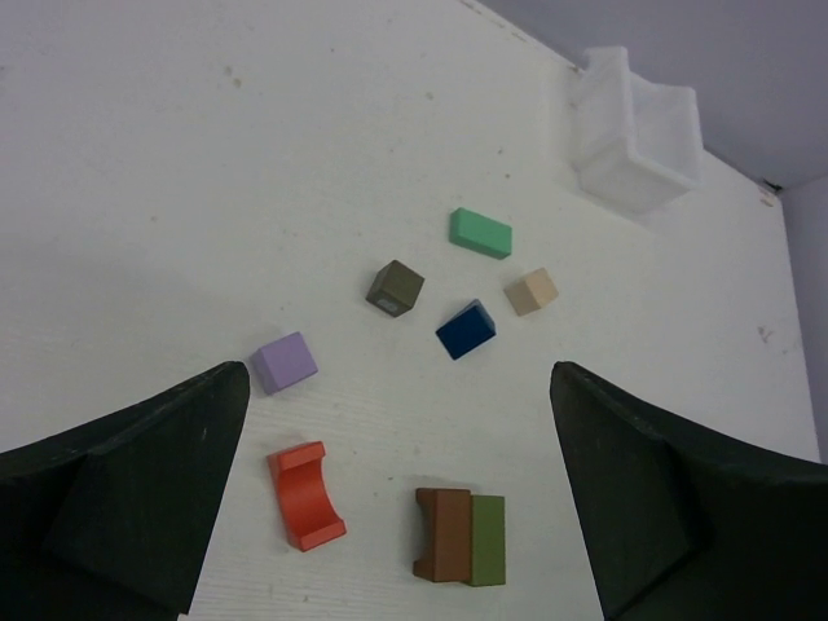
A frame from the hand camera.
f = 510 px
Image-space vertical direction needed to move the red-orange arch block at pixel 307,496 onto the purple cube at pixel 283,361: up or down? -> Up.
Lateral alignment with the purple cube at pixel 283,361: which direction should the gripper move? -> Left.
Would you say my fingertips are to the left of the red-orange arch block at pixel 307,496? Write 1 for yes and 0 for no. -> 0
